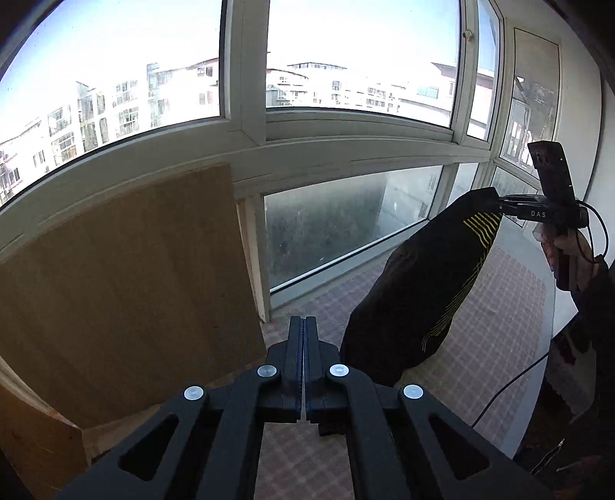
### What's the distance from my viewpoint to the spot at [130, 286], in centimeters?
Around 24.3 cm.

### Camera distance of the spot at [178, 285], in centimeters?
Around 29.8 cm.

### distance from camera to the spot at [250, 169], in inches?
Around 12.7 in.

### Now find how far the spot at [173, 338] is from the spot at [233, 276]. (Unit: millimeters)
Around 147 mm.

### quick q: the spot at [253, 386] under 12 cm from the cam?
Yep.

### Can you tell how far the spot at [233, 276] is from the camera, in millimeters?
Around 359 mm.

